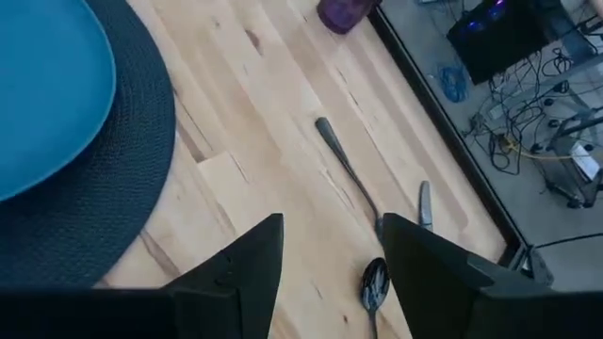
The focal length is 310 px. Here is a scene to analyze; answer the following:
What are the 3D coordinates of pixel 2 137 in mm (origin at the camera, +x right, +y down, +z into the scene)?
(-214, -24, 215)

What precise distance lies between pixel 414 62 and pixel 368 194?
245 millimetres

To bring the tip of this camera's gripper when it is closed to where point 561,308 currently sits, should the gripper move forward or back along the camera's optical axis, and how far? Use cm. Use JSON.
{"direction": "back", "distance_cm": 6.8}

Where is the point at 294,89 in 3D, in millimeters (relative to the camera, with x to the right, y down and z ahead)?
(-11, -98, 369)

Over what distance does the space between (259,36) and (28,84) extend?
0.231 metres

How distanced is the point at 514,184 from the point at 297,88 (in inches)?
89.26

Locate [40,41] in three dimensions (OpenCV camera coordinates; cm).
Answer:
(-21.2, -10.4, 24.4)

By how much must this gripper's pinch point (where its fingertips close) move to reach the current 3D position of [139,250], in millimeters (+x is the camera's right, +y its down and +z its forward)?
(-140, 45, 131)

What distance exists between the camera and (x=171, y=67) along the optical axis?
0.303 m

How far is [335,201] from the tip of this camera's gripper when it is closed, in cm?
23.9

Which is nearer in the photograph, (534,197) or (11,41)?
(11,41)

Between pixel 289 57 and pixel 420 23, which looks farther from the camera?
pixel 420 23

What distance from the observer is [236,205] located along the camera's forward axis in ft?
0.950

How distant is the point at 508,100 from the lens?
7.686 feet

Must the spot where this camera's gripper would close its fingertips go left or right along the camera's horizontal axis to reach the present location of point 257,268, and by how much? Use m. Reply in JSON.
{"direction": "left", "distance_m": 0.021}

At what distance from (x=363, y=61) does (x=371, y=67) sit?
16 millimetres

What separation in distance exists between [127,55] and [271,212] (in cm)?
20.1

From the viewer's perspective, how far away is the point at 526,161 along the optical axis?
226.0cm

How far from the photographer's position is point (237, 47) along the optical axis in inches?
13.74

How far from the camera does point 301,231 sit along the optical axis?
313mm

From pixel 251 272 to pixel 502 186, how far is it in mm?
2364

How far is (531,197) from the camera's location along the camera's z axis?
7.003 ft

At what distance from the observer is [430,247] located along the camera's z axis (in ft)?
0.250

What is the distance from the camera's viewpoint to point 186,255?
0.836 feet

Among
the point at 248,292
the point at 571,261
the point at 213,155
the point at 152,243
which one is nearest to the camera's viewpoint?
the point at 248,292

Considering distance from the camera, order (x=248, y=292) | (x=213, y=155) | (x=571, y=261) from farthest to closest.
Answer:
(x=571, y=261), (x=213, y=155), (x=248, y=292)

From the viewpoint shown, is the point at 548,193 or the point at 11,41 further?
the point at 548,193
